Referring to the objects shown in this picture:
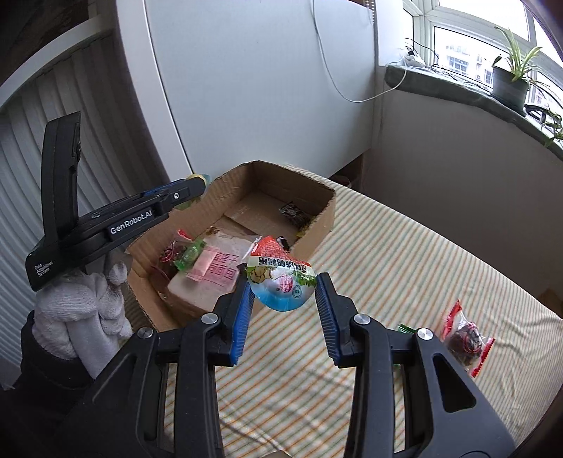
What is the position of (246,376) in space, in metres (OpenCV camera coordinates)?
(-0.036, 0.155, 0.176)

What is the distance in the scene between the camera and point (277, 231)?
1.003 ft

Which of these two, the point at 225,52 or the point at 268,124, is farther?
the point at 268,124

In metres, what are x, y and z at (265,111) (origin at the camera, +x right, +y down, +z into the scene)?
(-0.031, -0.202, 0.359)

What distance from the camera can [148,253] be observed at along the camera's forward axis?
0.846 ft

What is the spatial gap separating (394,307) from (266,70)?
0.406 meters

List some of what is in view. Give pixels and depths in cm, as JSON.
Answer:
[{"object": "sealed cup snack", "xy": [280, 282], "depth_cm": 10.4}]

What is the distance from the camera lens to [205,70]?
0.243m

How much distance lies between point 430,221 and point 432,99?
43.2cm

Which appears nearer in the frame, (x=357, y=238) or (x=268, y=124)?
(x=357, y=238)

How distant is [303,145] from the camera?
47.7 cm

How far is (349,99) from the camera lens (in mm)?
505

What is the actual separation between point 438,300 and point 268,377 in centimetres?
21.5

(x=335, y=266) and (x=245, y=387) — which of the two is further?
(x=335, y=266)

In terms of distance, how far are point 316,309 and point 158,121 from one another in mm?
308

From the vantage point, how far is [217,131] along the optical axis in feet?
1.033

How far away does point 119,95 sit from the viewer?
25.0 centimetres

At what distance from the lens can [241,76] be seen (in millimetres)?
288
